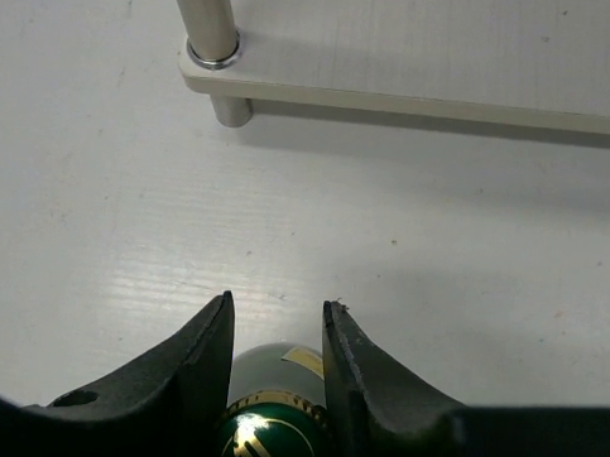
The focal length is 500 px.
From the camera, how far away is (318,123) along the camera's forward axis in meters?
0.324

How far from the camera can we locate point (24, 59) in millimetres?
341

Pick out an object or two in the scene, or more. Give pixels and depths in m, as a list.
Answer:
- metal leg (201,3): 0.224 m

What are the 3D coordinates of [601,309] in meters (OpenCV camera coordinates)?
(0.174, 0.048, 0.287)

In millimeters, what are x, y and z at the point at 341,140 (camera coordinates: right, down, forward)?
(23, -56, 320)

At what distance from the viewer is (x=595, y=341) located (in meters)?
0.282

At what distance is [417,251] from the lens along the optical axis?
0.980ft

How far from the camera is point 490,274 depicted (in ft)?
0.964

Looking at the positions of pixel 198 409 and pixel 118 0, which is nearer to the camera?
pixel 198 409

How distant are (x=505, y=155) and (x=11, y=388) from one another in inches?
12.97

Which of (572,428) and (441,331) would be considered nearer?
(572,428)

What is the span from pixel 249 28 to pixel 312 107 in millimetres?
74

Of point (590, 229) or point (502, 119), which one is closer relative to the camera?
point (502, 119)

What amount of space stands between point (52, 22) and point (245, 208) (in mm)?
198

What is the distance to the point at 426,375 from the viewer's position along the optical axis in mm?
277

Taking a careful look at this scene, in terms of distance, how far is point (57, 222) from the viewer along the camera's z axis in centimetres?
30.6

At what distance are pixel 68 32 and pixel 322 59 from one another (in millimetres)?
199

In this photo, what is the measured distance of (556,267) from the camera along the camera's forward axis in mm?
295
